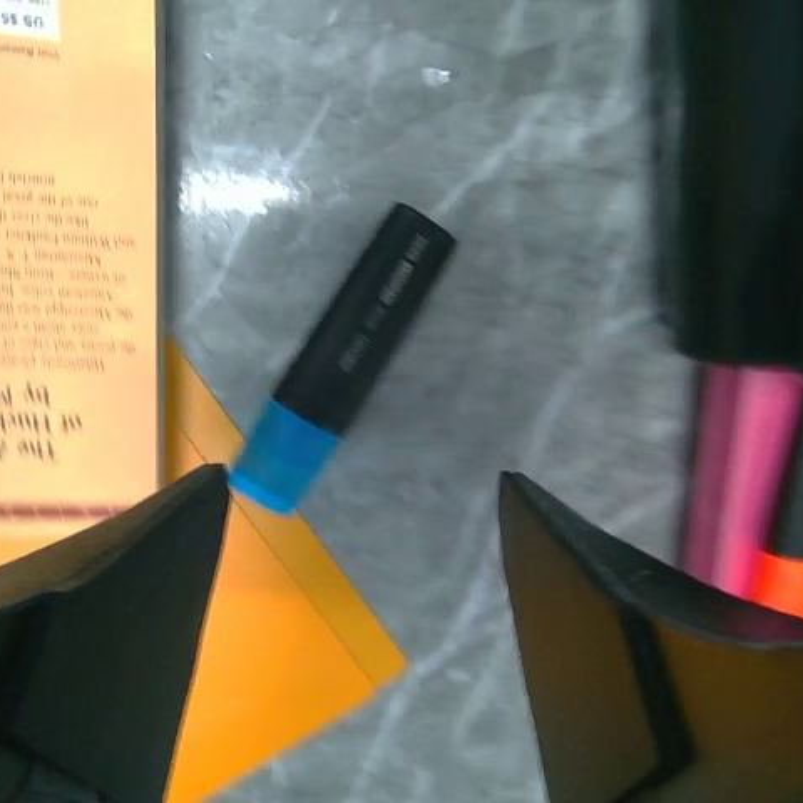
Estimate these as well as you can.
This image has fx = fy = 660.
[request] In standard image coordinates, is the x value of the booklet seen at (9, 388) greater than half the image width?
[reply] no
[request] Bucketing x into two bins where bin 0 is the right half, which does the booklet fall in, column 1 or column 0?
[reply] column 1
